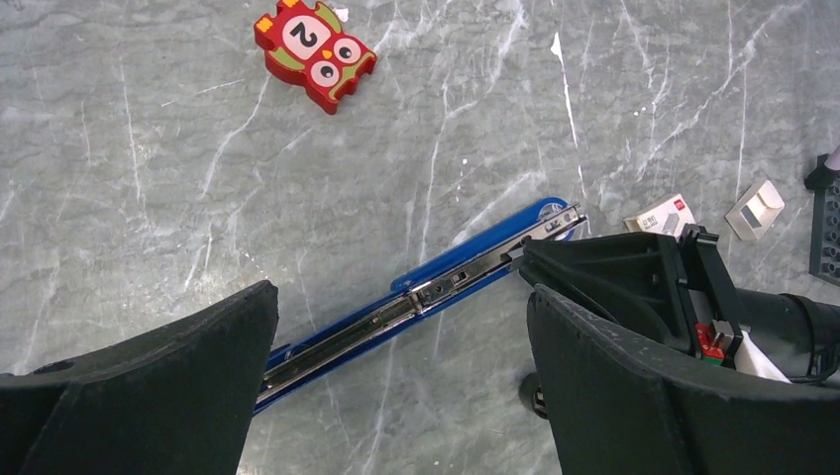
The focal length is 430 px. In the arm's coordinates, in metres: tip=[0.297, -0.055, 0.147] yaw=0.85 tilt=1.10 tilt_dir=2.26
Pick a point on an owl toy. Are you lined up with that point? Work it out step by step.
Owl toy: at (319, 58)
Going straight down, the gripper lands at: (346, 303)
Offset right in the image ~ -0.027 m
Offset up in the image ~ 0.156 m
Image right, in the arm's axes = (cos(yaw), sin(yaw)) = (cos(0.85), sin(0.85)) = (0.660, 0.751)
Image up, in the arm's axes = (-sin(yaw), cos(yaw)) = (-0.751, 0.660)
Move = offset right * image right + offset up * image up = -0.027 * (0.660, 0.751) + 0.156 * (-0.751, 0.660) = (-0.135, 0.083) m
New position = tip + move = (0.297, -0.055) + (-0.135, 0.083) = (0.162, 0.028) m
Distance to move = sqrt((-0.135)**2 + 0.083**2) = 0.158 m
Lined up (within 0.02 m)? 0.158 >= 0.02, so no
